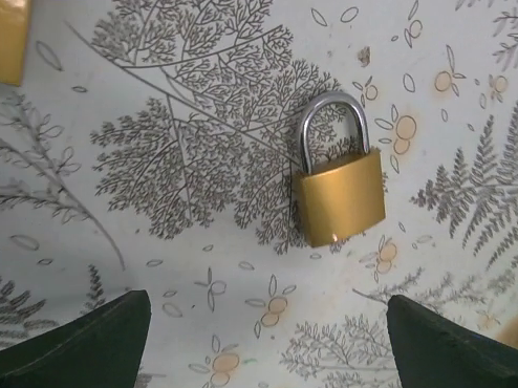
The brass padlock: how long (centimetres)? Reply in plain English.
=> Lengthwise, the brass padlock comes in at around 5.7 centimetres.
